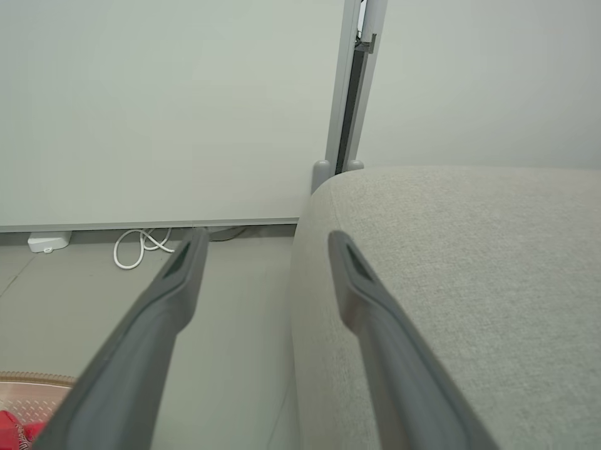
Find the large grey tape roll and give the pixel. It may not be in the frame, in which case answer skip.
skip
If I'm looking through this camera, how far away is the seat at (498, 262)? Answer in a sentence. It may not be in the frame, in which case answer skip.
The image puts the seat at (498, 262) at a depth of 27.0 centimetres.
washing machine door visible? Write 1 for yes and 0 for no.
0
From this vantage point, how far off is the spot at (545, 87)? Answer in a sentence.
The spot at (545, 87) has a depth from the camera of 68.2 centimetres.
